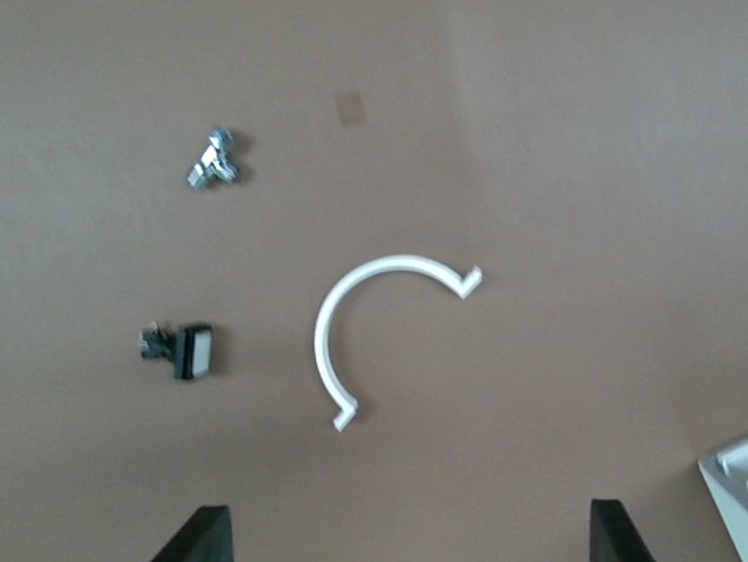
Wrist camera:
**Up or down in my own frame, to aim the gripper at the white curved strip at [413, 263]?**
Move the gripper up.

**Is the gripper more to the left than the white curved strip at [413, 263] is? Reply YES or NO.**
NO

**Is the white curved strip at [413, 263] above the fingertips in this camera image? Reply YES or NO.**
YES.

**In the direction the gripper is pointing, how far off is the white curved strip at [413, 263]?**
I'd say 40.7 cm.

